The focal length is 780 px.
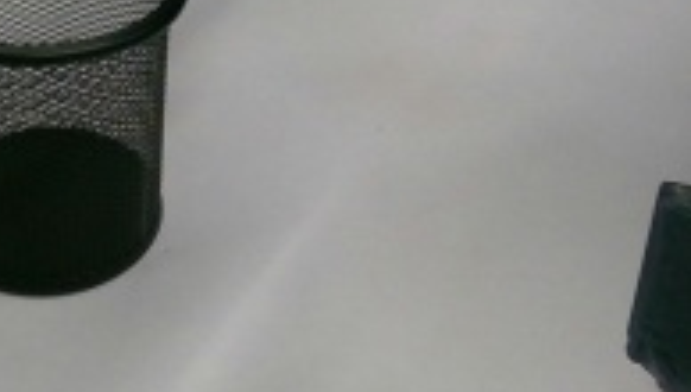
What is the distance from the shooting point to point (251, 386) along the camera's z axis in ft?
0.798

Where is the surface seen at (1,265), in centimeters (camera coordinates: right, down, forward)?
(-11.1, 2.3, 23.7)

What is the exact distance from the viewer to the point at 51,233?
0.758 feet

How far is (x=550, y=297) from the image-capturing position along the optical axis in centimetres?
30.1

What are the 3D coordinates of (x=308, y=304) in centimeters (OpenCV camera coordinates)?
(-1.4, 3.7, 27.2)

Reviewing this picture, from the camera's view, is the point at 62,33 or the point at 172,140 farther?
the point at 172,140

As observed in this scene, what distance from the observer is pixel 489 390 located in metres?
0.265

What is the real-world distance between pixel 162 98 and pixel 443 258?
0.125m

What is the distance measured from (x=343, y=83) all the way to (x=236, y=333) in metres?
0.156

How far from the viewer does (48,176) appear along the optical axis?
0.215 metres

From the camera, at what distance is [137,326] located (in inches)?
9.75

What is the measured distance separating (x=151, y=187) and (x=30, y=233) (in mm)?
44

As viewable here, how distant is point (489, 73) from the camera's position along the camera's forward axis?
402 millimetres

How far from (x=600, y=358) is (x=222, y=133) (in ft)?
0.535

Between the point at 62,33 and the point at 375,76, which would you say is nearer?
the point at 62,33

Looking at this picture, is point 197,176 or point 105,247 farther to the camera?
point 197,176

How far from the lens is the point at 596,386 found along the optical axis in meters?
0.277

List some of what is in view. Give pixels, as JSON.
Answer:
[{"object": "mesh cup", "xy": [37, 87]}]
